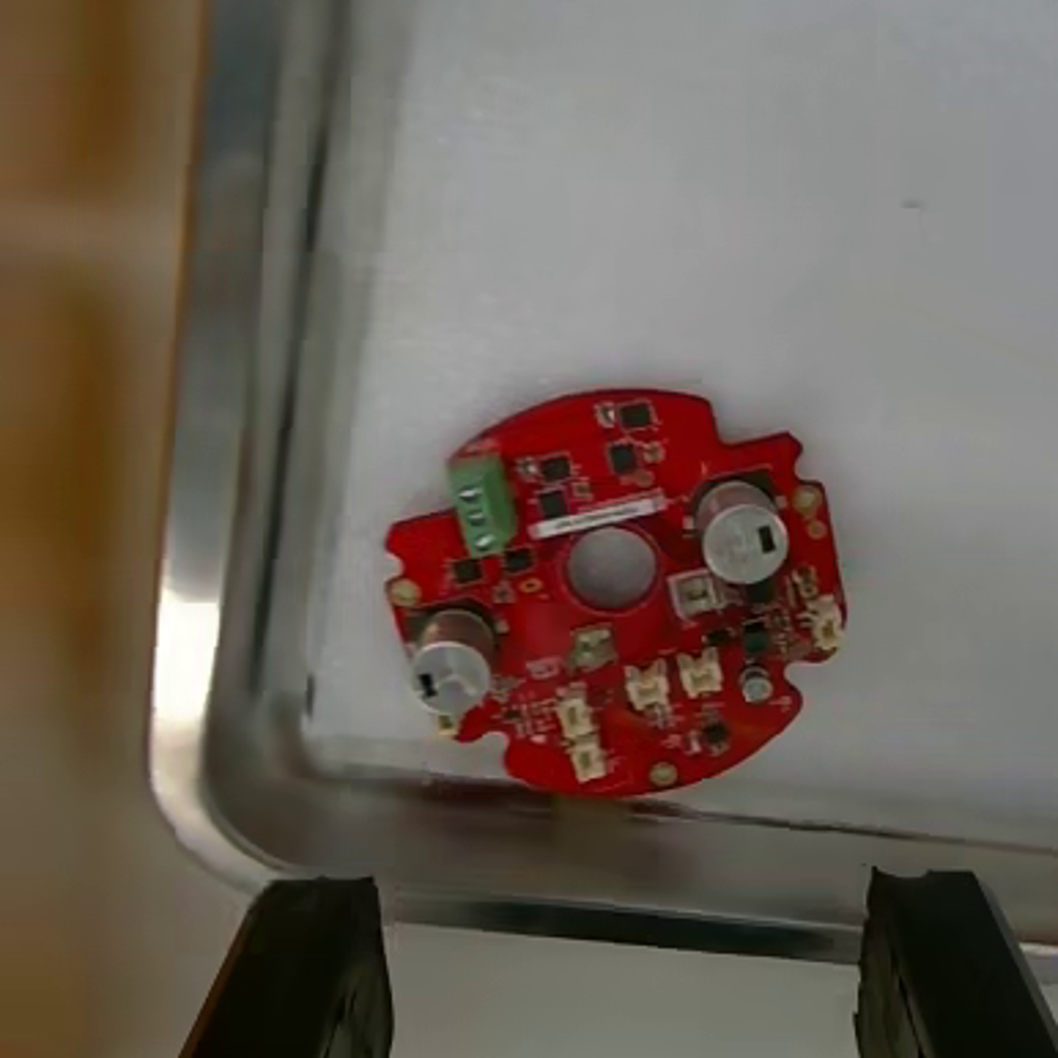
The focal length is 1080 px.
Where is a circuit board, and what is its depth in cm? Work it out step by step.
Position in the image: (618, 593)
Opposite edges: (398, 630), (833, 557)
Apparent size = sqrt((833 - 398)^2 + (630 - 557)^2) = 441 px
True size ≈ 9.1 cm
Depth = focal length * true size / apparent size = 1080 * 9.1 / 441 = 22.3 cm
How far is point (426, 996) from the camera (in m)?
0.281
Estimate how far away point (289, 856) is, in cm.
22.2
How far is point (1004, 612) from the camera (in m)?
0.243
